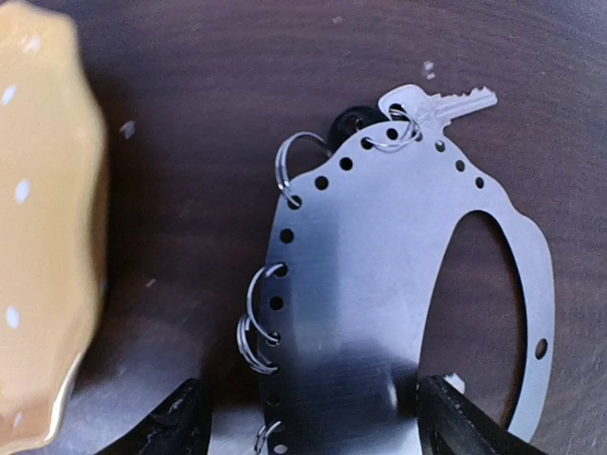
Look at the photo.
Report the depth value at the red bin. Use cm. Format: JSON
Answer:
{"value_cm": null}
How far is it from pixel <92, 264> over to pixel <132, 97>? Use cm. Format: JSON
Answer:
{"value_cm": 6.4}
